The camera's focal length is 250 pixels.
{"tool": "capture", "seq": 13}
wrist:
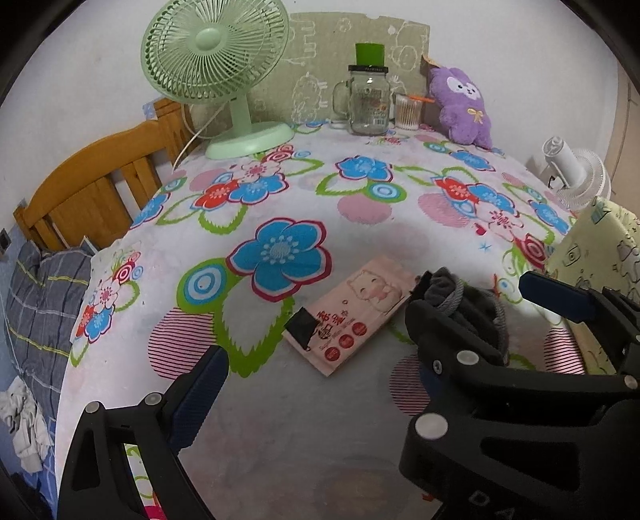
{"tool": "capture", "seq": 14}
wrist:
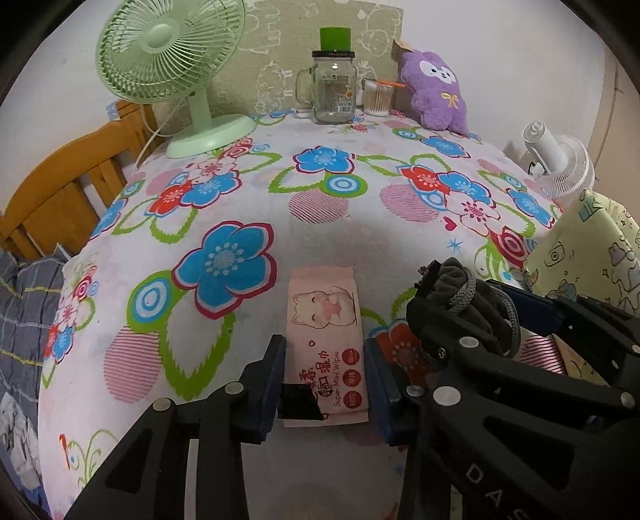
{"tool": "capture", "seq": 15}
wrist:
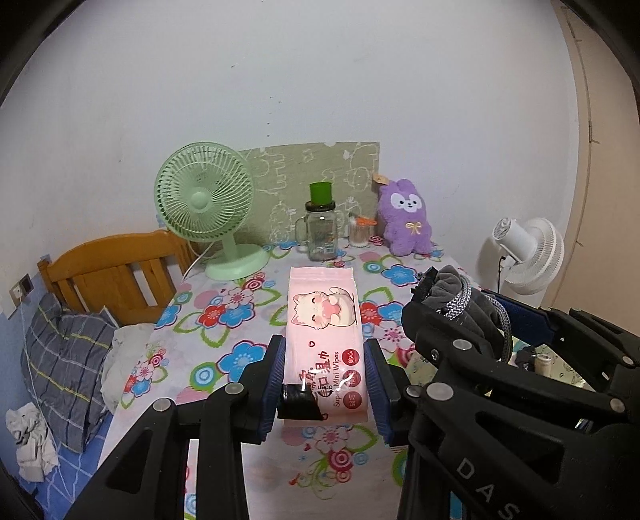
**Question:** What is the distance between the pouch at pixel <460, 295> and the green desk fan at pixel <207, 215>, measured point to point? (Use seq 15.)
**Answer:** 45.7 centimeters

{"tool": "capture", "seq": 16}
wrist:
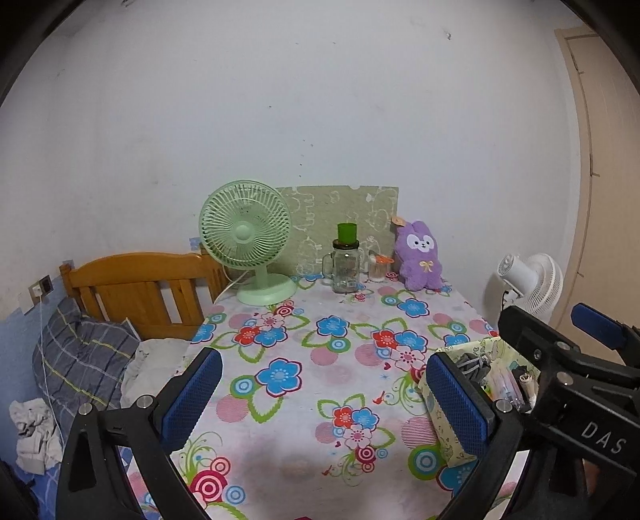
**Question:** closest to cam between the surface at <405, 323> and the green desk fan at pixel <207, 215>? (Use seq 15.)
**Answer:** the surface at <405, 323>

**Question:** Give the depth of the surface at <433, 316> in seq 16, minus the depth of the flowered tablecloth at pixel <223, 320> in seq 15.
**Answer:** 11.9 centimeters

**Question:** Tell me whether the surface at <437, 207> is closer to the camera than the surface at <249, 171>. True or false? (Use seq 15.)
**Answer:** false

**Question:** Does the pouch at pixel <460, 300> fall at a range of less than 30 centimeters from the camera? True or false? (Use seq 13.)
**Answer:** true

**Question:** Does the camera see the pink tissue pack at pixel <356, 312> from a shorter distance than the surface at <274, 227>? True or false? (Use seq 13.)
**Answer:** true

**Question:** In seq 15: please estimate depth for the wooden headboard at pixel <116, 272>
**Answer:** 65.3 centimeters

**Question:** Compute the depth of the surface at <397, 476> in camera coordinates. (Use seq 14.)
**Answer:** 8.9 centimeters

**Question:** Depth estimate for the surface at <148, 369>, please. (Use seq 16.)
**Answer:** 49.9 centimeters

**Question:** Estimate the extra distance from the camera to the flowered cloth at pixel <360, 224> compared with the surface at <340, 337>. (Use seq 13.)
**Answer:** 7.7 centimeters

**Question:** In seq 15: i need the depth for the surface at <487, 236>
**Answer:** 77.8 centimeters

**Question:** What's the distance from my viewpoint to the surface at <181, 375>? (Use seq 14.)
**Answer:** 12.1 centimeters

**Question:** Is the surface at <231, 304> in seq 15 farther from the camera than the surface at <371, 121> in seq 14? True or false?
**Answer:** true

